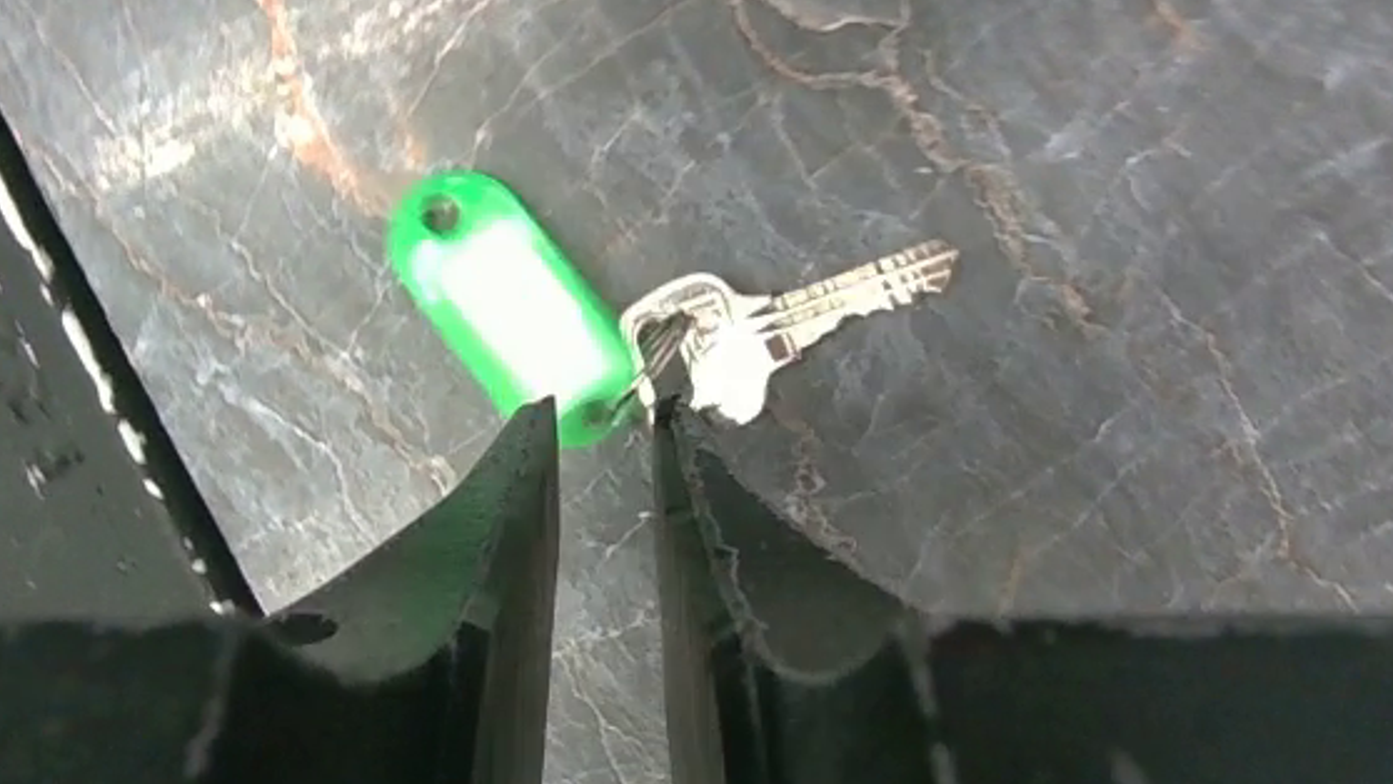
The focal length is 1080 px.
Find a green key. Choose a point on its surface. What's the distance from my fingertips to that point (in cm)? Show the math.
Where the fingertips would meet: at (604, 425), depth ~ 15.0 cm
Green key: at (508, 300), depth ~ 16.3 cm
Ahead = object depth - fingertip depth = 16.3 - 15.0 = 1.3 cm
Right of the fingertips ~ -1.5 cm
Down from the fingertips ~ -1.7 cm
Straight-line distance = sqrt(ahead**2 + right**2 + down**2) = sqrt(1.3**2 + (-1.5)**2 + (-1.7)**2) = 2.6 cm
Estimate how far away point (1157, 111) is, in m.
0.165
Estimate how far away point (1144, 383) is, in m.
0.169
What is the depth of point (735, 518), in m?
0.101
